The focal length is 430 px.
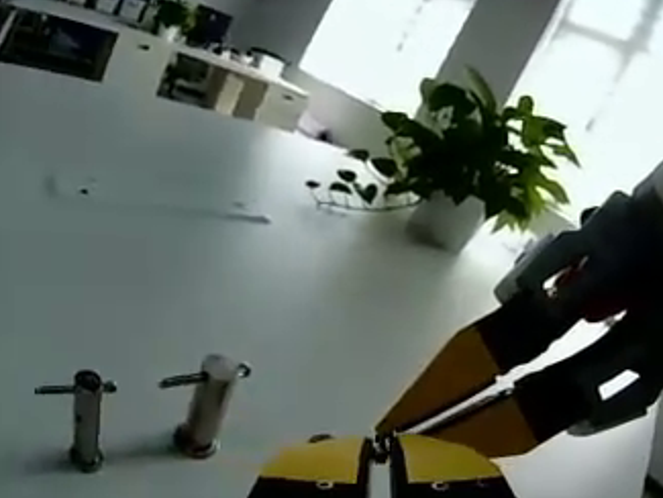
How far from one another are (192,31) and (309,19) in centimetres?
151.1

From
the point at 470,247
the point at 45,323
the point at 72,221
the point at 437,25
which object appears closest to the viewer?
the point at 45,323

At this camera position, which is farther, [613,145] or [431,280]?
[613,145]

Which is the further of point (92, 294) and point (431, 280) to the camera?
point (431, 280)

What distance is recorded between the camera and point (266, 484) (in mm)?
82

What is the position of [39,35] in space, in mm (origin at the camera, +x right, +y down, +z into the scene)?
(-2910, -2041, 3135)

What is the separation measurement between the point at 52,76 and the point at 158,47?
1.99m

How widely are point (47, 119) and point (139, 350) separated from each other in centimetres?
48.8

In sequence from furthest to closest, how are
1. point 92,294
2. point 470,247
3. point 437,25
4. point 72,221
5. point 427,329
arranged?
point 437,25 → point 470,247 → point 427,329 → point 72,221 → point 92,294

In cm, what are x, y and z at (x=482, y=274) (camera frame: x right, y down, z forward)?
(30.2, 5.2, 83.0)

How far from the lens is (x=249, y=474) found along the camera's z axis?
8.90 inches

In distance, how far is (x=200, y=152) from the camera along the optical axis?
71.9 centimetres

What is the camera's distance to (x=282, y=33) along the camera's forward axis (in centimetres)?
441.6

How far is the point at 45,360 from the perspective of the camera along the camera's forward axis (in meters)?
0.22

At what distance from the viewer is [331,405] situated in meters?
0.31

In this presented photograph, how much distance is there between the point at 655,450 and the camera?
1.65 meters

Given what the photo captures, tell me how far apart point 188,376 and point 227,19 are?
3.82 m

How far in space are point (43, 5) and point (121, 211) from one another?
3195 millimetres

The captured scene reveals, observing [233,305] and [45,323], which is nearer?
[45,323]

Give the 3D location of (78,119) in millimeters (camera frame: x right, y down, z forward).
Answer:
(-417, -207, 597)

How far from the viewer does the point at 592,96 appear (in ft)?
6.84

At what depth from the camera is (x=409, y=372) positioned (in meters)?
0.40

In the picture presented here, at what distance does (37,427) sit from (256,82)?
337.2 centimetres
